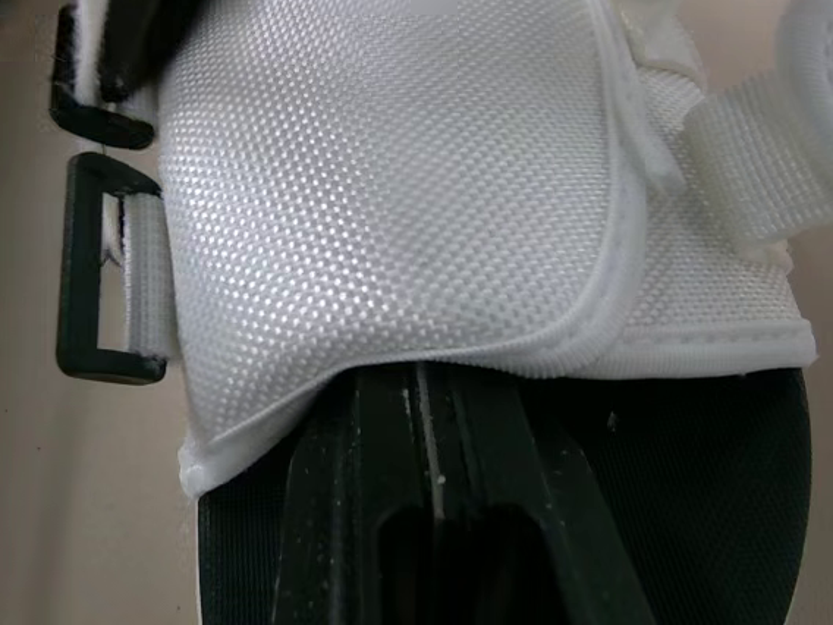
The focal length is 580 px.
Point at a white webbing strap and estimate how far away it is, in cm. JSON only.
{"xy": [147, 279], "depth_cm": 8.1}
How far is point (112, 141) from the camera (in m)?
0.091
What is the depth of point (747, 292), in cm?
7.5
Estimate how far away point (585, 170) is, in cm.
7.2
